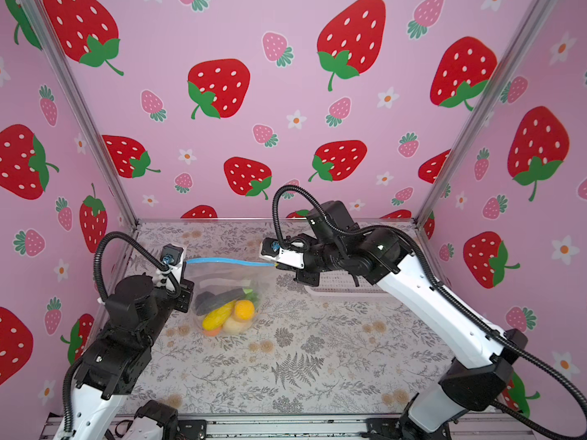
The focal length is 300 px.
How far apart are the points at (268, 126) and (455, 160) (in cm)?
64.9
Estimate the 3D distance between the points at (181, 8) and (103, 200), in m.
0.629
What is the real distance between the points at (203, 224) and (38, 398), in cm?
75.2
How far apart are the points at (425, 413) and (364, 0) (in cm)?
94.3
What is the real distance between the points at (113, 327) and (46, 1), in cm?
80.8
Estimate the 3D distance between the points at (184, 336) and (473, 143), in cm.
110.7
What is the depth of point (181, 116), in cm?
94.6
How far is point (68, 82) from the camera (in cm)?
82.5
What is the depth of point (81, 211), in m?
0.927
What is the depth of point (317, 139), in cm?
100.5
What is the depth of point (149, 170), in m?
1.092
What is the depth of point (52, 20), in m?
0.748
